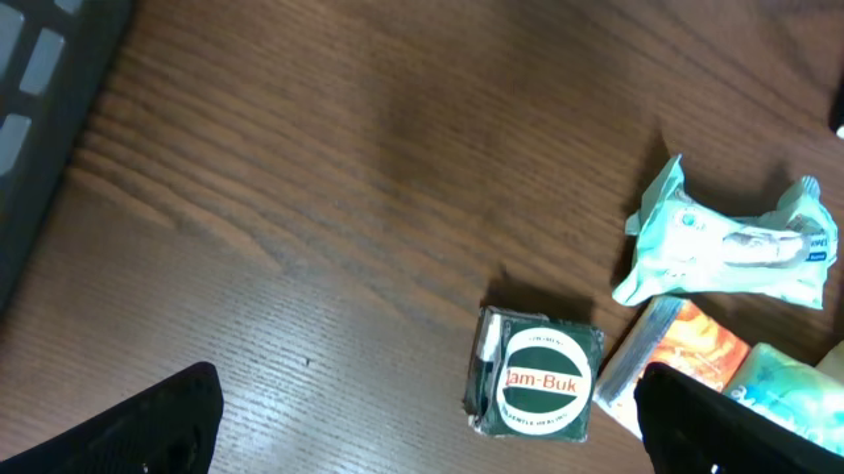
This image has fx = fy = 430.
**Tell me how much farther the gripper must advance to line up with the pale green wipes packet near column 707, row 250. Reply in plain English.**
That'd be 118 mm.

**How far off is the green Zam-Buk box near column 534, row 362 from whoever took this picture? Reply in plain English.**
Roughly 217 mm from the viewpoint.

**I'm aiming for the green Zam-Buk box near column 534, row 362: left or right from here? Reply in plain English.**
I'm going with right.

**Which way is the pale green wipes packet near column 707, row 250 from the gripper, left or right? Reply in plain English.**
I'd say right.

